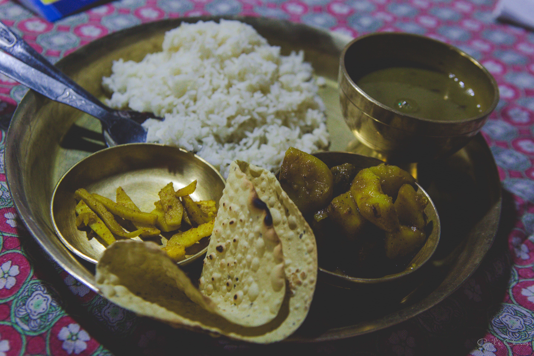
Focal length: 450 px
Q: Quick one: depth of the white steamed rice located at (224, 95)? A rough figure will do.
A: Approximately 12 inches.
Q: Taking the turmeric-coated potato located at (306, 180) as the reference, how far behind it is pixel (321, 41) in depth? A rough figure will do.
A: Approximately 6 inches.
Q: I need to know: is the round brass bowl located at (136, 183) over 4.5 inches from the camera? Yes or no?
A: Yes.
